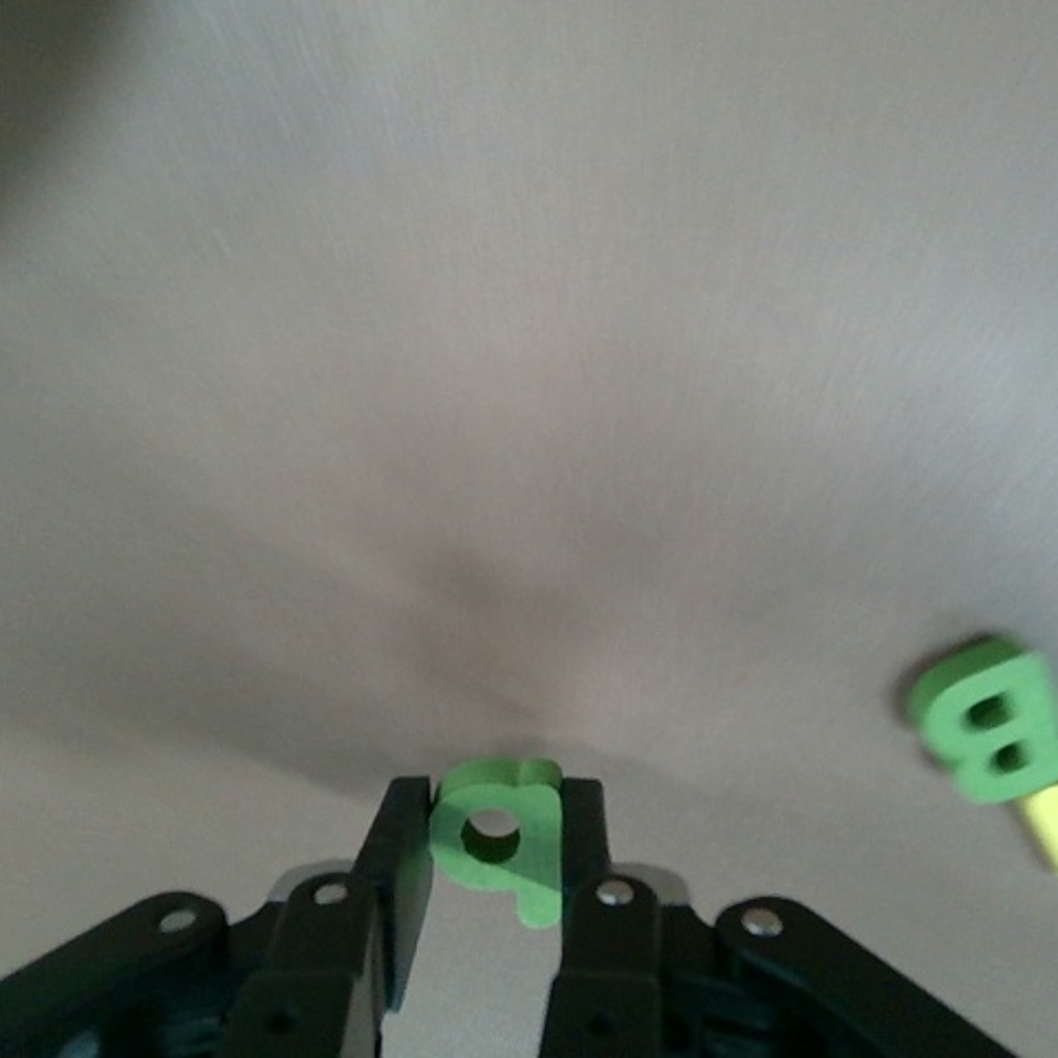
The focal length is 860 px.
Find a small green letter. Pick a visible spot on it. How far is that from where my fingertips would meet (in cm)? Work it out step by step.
Where the fingertips would meet: pixel (493, 861), depth ≈ 16.4 cm
Small green letter: pixel (988, 717), depth ≈ 16.8 cm
Ahead = object depth - fingertip depth = 16.8 - 16.4 = 0.4 cm
Right of the fingertips ≈ 9.8 cm
Down from the fingertips ≈ -2.7 cm
Straight-line distance = sqrt(ahead^2 + right^2 + down^2) = sqrt(0.4^2 + 9.8^2 + (-2.7)^2) = 10.2 cm
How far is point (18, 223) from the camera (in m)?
0.14
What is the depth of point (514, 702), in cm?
17.1
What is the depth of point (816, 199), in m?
0.14
